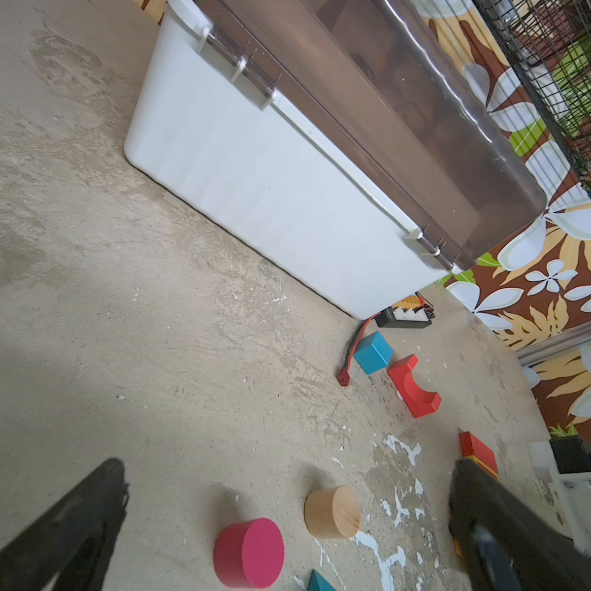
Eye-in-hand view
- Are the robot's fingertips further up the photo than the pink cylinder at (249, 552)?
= yes
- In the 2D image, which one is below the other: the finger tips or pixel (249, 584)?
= pixel (249, 584)
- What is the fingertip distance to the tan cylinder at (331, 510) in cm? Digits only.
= 16.4
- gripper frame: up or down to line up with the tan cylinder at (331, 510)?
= down
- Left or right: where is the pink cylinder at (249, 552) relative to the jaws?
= left
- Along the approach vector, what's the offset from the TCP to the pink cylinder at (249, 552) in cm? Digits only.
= 4.0
